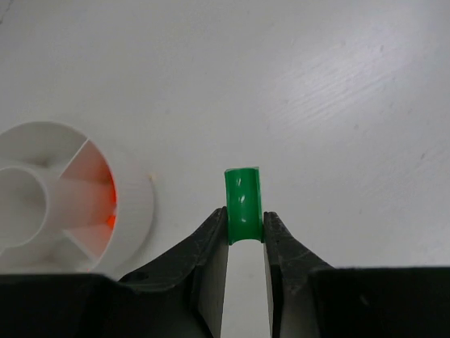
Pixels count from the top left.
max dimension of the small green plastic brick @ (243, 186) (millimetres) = 32
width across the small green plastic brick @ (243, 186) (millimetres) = 15
